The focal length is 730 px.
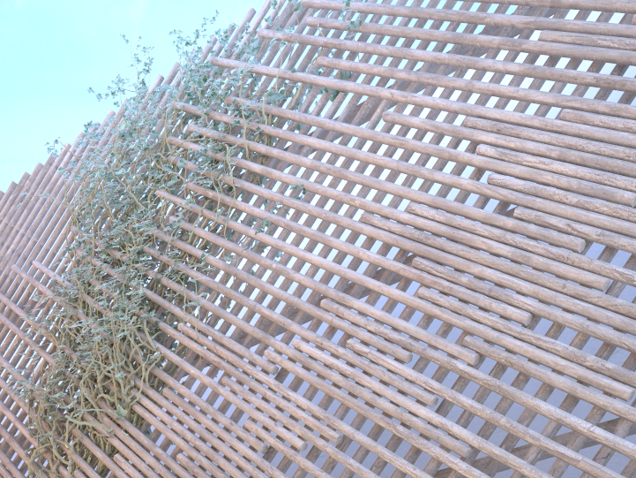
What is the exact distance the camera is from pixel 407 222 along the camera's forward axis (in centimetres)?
251

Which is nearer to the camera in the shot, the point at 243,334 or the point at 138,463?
the point at 138,463

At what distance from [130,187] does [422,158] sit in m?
1.40

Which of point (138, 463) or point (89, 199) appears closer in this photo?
point (138, 463)

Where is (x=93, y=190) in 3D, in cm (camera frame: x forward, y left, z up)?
(360, 102, 21)

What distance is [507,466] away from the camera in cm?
198

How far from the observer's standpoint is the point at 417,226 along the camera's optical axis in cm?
248

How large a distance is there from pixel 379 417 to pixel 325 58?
1589mm

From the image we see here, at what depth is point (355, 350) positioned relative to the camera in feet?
7.61

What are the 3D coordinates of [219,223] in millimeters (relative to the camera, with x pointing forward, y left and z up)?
(3094, 393, 52)

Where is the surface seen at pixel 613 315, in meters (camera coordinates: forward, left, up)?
(1.92, -0.75, -0.19)

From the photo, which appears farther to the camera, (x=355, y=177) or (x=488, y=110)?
(x=355, y=177)

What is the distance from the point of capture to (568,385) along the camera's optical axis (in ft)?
6.13

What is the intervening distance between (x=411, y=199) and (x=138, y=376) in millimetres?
1209

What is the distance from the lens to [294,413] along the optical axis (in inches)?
90.7

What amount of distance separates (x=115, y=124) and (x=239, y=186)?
1274 mm

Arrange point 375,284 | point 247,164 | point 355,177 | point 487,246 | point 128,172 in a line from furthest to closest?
point 128,172
point 247,164
point 355,177
point 375,284
point 487,246

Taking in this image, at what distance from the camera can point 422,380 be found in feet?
6.93

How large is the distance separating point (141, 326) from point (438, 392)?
1.35 m

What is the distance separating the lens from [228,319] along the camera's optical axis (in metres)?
2.73

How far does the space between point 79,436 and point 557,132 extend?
199 centimetres

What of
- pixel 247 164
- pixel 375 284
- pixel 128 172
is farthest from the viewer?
pixel 128 172

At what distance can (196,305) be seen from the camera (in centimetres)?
270
